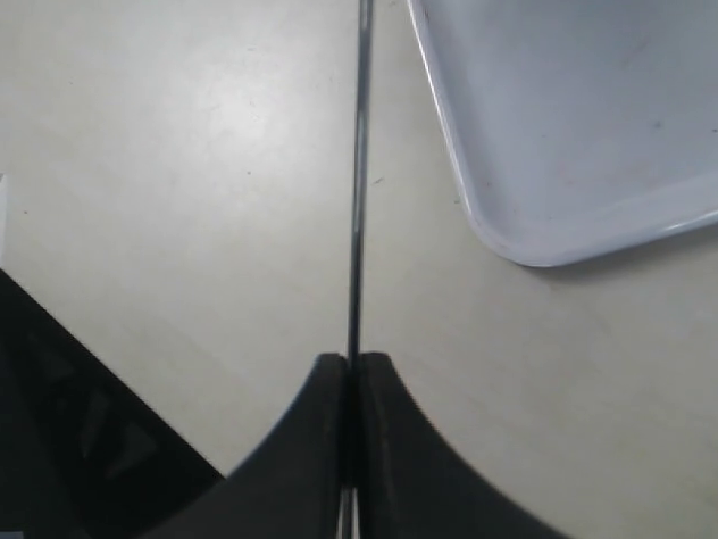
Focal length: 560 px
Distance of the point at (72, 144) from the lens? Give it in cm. Maybe 36.4 centimetres.
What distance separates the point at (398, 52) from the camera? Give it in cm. That's 26.3 centimetres.
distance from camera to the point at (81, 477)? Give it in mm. That's 342 millimetres.
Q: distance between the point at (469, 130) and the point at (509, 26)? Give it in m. Somewhere around 0.048 metres.
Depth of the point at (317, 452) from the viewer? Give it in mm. That's 80 millimetres.
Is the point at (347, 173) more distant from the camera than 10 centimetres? Yes.
